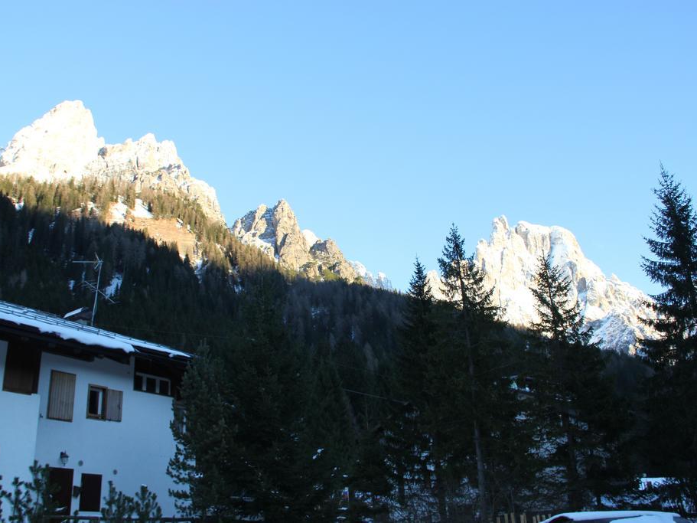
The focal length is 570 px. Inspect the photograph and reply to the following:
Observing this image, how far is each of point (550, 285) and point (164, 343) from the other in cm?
5667

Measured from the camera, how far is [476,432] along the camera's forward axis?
23.6 metres

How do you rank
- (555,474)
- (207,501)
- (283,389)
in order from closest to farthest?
(207,501), (283,389), (555,474)

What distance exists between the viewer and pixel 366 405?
2160 inches

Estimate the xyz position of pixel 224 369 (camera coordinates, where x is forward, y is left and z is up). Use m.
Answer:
(22.95, 4.98, -4.34)

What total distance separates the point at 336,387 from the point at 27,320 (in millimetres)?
43390

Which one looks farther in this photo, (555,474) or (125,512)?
(555,474)

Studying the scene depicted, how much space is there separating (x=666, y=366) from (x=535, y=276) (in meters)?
7.14

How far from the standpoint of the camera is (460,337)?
2497cm

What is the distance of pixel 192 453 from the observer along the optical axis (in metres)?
18.9

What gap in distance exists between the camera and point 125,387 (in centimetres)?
2440

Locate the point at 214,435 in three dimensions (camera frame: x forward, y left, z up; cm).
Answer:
(1891, 443, -575)

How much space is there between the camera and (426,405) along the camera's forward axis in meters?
26.9

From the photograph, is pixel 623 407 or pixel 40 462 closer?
pixel 40 462

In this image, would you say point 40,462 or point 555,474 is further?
point 555,474

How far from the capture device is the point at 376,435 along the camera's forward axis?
94.3 feet

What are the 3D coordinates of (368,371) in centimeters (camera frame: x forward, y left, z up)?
(6846, -238, -1310)

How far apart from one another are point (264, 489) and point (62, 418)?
8318 mm

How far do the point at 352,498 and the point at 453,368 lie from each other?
908 centimetres

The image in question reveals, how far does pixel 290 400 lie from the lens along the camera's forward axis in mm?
21446

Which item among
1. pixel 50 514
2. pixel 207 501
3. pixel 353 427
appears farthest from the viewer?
pixel 353 427

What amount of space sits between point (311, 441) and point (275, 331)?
437 centimetres

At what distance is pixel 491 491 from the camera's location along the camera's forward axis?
23.5 meters
